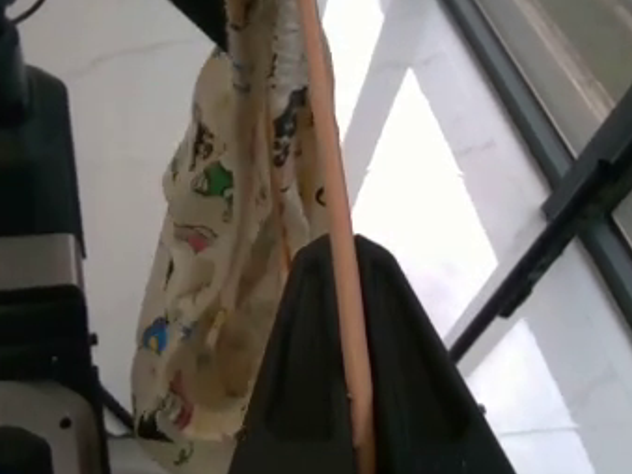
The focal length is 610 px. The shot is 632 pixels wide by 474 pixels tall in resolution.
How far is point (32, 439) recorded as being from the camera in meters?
0.36

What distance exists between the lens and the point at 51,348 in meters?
0.41

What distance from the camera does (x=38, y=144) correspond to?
487 millimetres

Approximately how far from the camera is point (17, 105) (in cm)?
48.3

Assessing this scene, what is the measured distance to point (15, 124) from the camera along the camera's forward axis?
488 mm

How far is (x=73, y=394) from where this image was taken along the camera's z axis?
0.39 meters

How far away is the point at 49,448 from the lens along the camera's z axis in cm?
36.2

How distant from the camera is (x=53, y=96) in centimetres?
52.9

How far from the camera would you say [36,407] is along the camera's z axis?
0.37 meters
